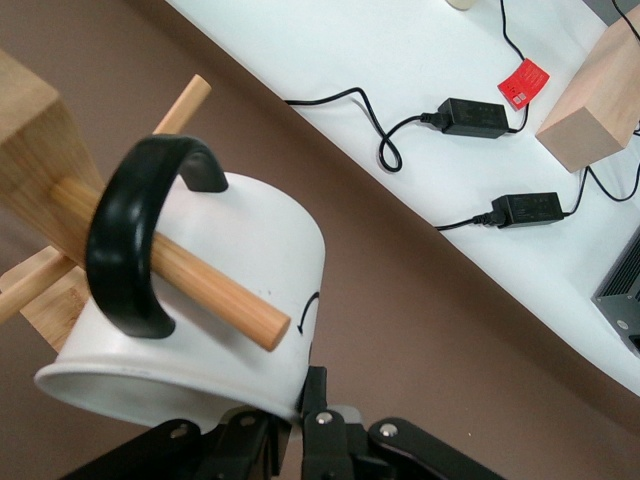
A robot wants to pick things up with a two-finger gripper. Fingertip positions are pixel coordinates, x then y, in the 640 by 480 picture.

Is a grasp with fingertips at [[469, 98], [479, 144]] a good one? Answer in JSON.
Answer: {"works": true}

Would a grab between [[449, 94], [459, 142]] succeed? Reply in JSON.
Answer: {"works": true}

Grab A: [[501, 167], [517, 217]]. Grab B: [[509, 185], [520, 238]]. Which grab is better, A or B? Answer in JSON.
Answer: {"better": "B", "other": "finger_hits_object"}

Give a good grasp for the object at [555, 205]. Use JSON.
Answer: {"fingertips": [[521, 191], [534, 231]]}

